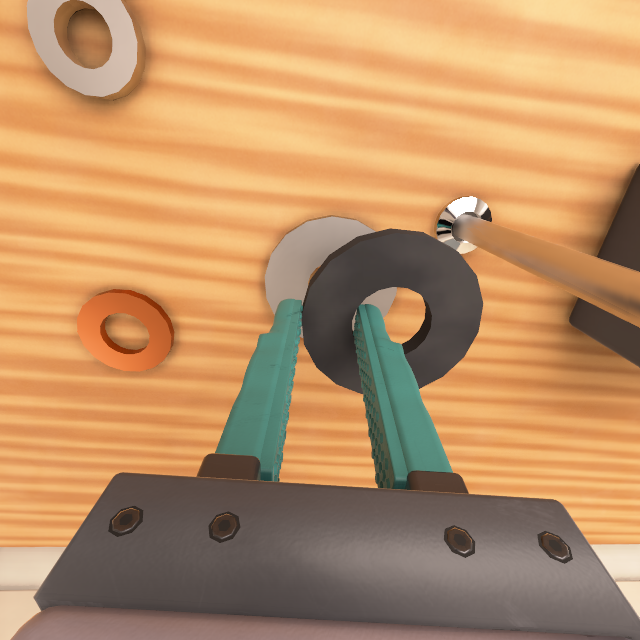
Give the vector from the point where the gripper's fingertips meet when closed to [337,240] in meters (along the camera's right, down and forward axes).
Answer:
(0.009, -0.060, 0.090)

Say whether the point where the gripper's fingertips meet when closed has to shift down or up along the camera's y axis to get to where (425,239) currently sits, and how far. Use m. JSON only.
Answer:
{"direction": "up", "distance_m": 0.034}

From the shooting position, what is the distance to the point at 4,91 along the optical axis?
213mm

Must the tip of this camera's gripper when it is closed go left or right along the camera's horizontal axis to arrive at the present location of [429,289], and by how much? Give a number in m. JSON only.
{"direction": "right", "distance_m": 0.047}

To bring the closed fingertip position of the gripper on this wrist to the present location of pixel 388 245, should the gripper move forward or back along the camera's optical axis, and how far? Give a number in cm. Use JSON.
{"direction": "back", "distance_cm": 2.0}

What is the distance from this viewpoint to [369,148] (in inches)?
9.41

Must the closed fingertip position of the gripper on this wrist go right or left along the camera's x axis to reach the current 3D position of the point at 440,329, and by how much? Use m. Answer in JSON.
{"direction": "right", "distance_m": 0.056}

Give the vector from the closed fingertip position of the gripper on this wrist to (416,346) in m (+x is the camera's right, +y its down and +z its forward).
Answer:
(0.046, 0.015, 0.005)

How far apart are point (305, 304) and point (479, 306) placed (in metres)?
0.085

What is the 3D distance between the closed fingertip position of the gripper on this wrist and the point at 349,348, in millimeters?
20

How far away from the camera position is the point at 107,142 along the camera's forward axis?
0.750 feet

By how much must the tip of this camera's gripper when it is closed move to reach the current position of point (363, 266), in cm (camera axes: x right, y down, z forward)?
(1.6, -2.3, -1.6)

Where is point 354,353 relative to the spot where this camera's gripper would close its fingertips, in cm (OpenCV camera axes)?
(1.4, 1.9, 0.5)

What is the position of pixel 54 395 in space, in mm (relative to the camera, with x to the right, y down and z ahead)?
(-250, 71, 315)

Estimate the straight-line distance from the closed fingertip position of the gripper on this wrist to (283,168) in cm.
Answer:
13.4

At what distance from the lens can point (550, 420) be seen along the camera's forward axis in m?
0.365

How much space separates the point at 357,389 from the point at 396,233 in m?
0.086

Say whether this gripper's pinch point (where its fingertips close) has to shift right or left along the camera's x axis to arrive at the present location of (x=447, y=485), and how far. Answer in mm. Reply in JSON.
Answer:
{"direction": "right", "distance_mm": 23}

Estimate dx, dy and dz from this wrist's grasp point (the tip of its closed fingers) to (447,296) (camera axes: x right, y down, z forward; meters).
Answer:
(0.057, -0.010, -0.008)

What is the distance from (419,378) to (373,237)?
0.082 metres
